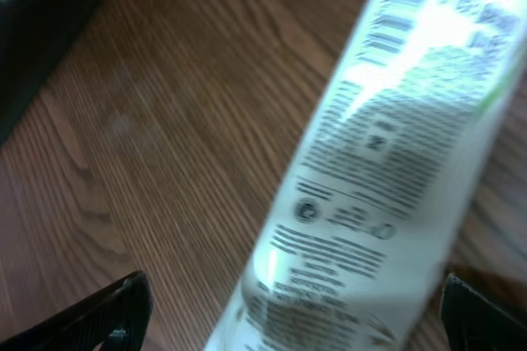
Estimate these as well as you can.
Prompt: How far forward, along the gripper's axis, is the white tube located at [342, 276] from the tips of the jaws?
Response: 0.7 cm

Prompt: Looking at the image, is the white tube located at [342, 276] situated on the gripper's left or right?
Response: Right

